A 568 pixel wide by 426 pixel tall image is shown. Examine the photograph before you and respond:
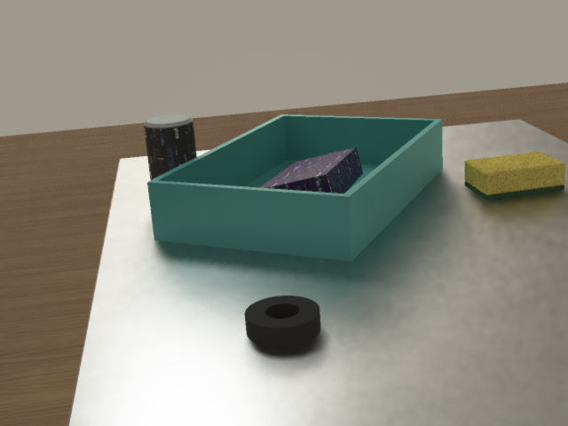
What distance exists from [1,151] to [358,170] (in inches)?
176.37

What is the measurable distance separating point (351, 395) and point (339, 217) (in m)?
0.292

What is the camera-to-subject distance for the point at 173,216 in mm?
1022

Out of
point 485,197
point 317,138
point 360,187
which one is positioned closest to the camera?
point 360,187

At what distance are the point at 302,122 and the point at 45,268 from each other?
7.141ft

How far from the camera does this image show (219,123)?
217.91 inches

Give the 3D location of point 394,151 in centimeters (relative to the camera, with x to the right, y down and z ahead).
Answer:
(16.6, -9.3, 127.3)

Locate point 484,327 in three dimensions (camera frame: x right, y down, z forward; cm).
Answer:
(18.0, 10.3, 76.3)

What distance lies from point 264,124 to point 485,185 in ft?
1.170

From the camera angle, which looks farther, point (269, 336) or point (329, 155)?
point (329, 155)

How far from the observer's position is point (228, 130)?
5.341 metres

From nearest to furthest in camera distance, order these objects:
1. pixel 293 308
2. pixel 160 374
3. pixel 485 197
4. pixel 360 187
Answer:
pixel 160 374
pixel 293 308
pixel 360 187
pixel 485 197

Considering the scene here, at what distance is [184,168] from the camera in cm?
107.9

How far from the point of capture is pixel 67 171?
182.19 inches

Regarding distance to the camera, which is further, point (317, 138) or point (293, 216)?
point (317, 138)

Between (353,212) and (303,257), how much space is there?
79mm

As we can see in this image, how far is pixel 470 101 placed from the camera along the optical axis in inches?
222.77

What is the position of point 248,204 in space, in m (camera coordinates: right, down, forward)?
(-0.041, -0.010, 0.971)

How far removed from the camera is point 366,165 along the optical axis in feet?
4.243

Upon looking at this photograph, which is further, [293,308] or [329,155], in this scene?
[329,155]

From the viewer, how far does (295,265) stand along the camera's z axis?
3.067 feet

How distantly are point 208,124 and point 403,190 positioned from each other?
452.5 centimetres

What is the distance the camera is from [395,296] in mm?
839
